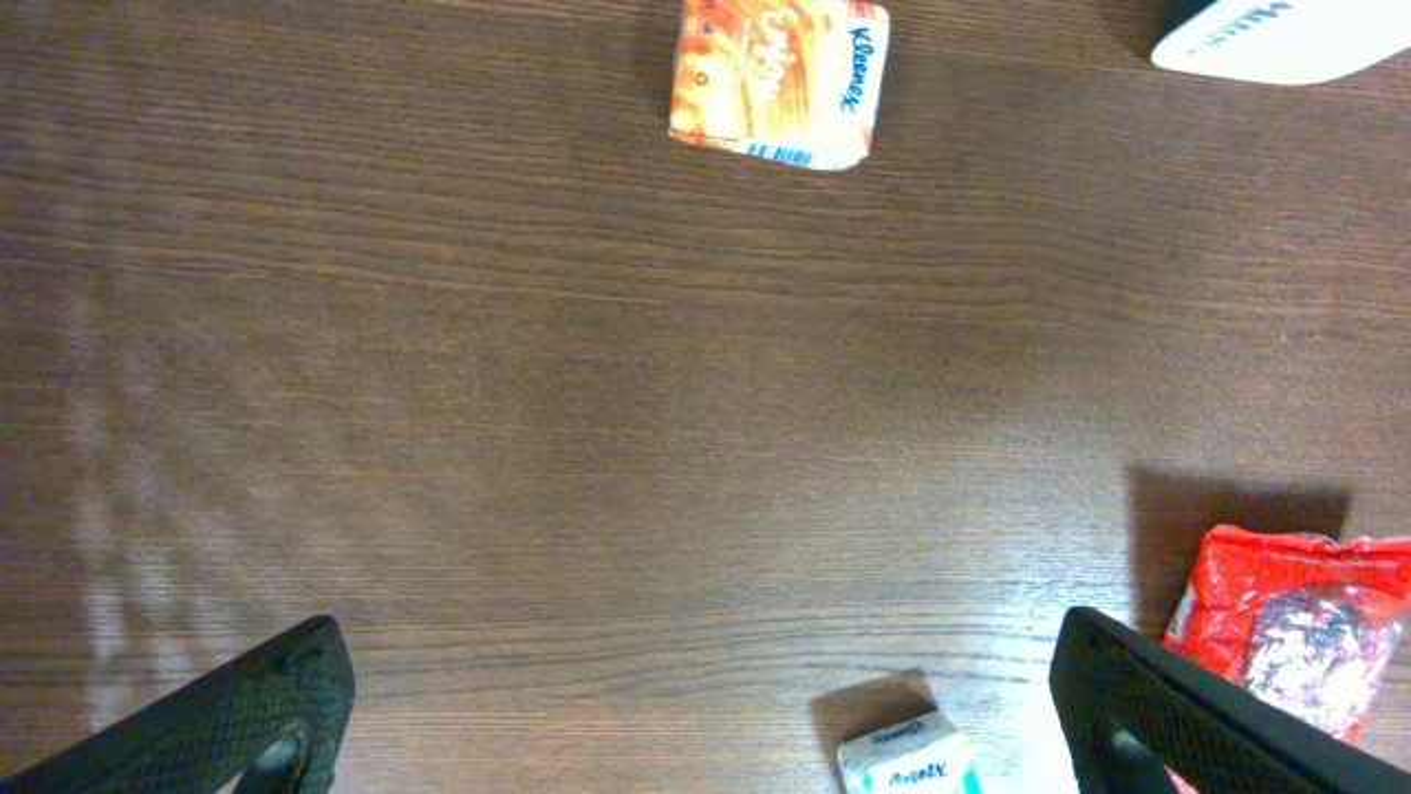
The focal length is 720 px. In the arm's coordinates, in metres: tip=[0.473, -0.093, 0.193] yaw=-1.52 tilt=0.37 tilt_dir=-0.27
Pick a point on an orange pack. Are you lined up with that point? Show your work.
Orange pack: at (781, 58)
Spot straight below the gripper: (644, 428)
Offset right in the picture ~ 0.047 m
Offset up in the picture ~ 0.136 m
Picture right, in the arm's axes = (cos(yaw), sin(yaw)) = (cos(-1.52), sin(-1.52)) = (0.051, -0.999)
Picture up, in the arm's axes = (-sin(yaw), cos(yaw)) = (0.999, 0.051)
Move = offset right * picture right + offset up * picture up = 0.047 * (0.051, -0.999) + 0.136 * (0.999, 0.051) = (0.138, -0.040) m
Goal = tip + move = (0.473, -0.093) + (0.138, -0.040) = (0.611, -0.133) m
Distance to move = sqrt(0.138**2 + (-0.040)**2) = 0.144 m
Lined up (within 0.02 m)? 0.144 >= 0.02, so no
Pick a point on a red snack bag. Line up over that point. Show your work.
Red snack bag: at (1295, 603)
Spot straight below the gripper: (644, 428)
Offset right in the picture ~ 0.277 m
Offset up in the picture ~ -0.074 m
Picture right, in the arm's axes = (cos(yaw), sin(yaw)) = (cos(-1.52), sin(-1.52)) = (0.051, -0.999)
Picture up, in the arm's axes = (-sin(yaw), cos(yaw)) = (0.999, 0.051)
Move = offset right * picture right + offset up * picture up = 0.277 * (0.051, -0.999) + (-0.074) * (0.999, 0.051) = (-0.060, -0.280) m
Goal = tip + move = (0.473, -0.093) + (-0.060, -0.280) = (0.413, -0.373) m
Distance to move = sqrt((-0.060)**2 + (-0.280)**2) = 0.286 m
Lined up already (within 0.02 m)? 0.286 >= 0.02, so no
